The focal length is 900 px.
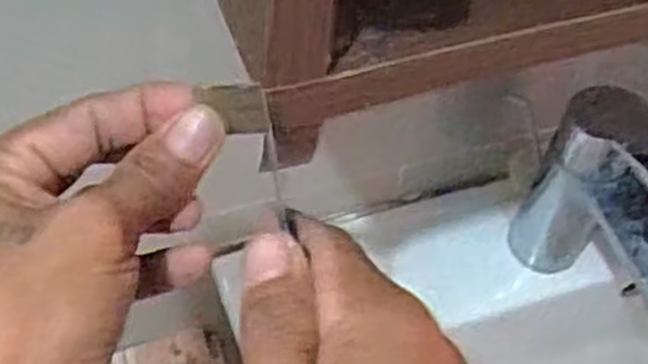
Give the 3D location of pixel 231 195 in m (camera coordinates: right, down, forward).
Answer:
(-0.063, 0.009, 0.607)

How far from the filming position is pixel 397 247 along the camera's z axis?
2.139ft

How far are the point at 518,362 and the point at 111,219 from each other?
50.0cm

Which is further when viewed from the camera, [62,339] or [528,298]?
[528,298]

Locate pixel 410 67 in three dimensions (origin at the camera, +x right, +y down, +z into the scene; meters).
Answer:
(0.031, -0.041, 0.323)

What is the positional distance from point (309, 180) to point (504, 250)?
0.152 m

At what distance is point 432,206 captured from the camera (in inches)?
26.01

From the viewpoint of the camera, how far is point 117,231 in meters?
0.280

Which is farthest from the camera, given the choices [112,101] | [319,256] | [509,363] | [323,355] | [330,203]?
[509,363]

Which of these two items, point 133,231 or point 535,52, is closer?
point 133,231

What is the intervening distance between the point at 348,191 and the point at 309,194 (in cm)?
2.8

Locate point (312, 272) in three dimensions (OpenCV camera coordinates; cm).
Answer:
(-0.4, 2.8, 27.5)

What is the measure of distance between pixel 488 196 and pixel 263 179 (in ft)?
0.549

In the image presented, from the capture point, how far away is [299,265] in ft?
0.901

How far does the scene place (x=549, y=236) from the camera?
0.627 metres

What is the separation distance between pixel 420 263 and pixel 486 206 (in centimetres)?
6.4

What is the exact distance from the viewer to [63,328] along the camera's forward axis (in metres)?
0.265

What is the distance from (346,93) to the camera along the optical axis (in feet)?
1.045

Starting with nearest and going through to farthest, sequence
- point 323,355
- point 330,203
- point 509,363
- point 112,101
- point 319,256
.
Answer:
point 323,355
point 319,256
point 112,101
point 330,203
point 509,363

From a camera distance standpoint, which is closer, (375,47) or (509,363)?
(375,47)

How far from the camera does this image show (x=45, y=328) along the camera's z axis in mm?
263

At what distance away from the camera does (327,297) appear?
26.2 centimetres

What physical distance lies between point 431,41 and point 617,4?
80mm
